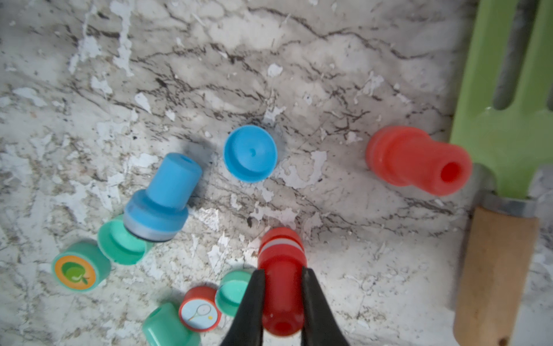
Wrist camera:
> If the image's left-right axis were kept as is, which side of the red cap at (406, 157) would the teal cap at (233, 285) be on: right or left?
Left.
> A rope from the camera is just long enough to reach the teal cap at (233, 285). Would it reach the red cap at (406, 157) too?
Yes.
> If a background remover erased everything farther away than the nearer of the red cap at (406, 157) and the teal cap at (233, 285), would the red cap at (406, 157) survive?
Yes.
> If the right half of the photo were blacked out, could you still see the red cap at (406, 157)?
No.
